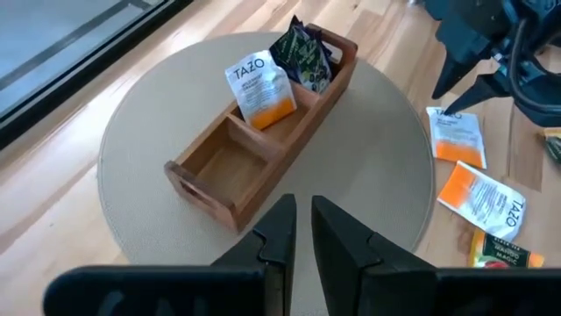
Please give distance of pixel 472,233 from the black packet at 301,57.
10.3 inches.
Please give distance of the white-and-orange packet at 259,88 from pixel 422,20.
14.2 inches.
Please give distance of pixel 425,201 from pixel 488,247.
2.8 inches.
